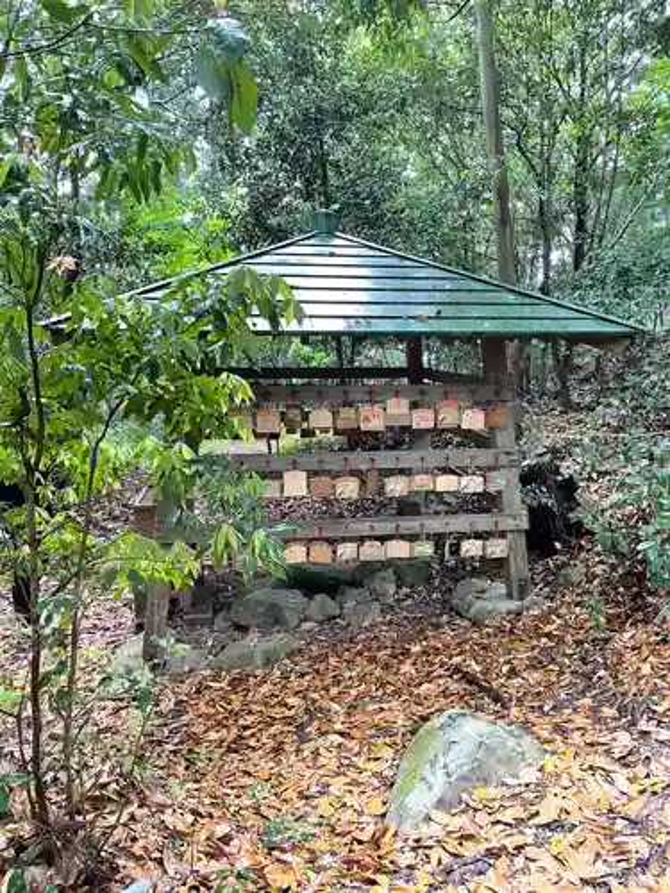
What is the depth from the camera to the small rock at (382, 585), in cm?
528.9
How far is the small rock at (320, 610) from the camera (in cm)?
503.1
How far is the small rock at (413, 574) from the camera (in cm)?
547.7
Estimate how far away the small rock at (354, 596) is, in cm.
522.3
